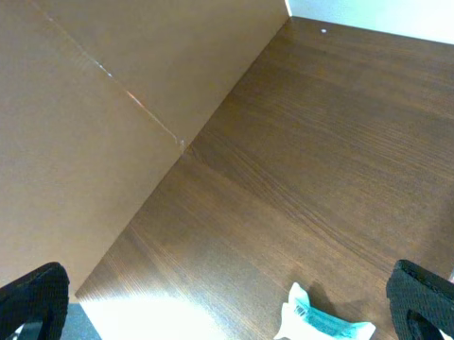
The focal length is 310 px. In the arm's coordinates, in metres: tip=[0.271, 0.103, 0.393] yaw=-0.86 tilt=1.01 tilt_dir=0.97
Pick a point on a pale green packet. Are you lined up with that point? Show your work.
Pale green packet: pixel (307, 325)
Where the gripper would land if it went straight down: (347, 325)
Gap right in the image ~ -0.050 m
Gap up in the image ~ -0.001 m
Image right, in the arm's axes = (cos(yaw), sin(yaw)) = (cos(-0.86), sin(-0.86)) = (0.652, -0.758)
Image up, in the arm's axes = (-sin(yaw), cos(yaw)) = (0.758, 0.652)
Move = gap right * image right + gap up * image up = -0.050 * (0.652, -0.758) + (-0.001) * (0.758, 0.652) = (-0.033, 0.037) m
Goal = tip + move = (0.271, 0.103) + (-0.033, 0.037) = (0.238, 0.140) m
Length of the move = sqrt((-0.033)**2 + 0.037**2) = 0.050 m
Lined up (within 0.02 m)? 0.050 >= 0.02, so no
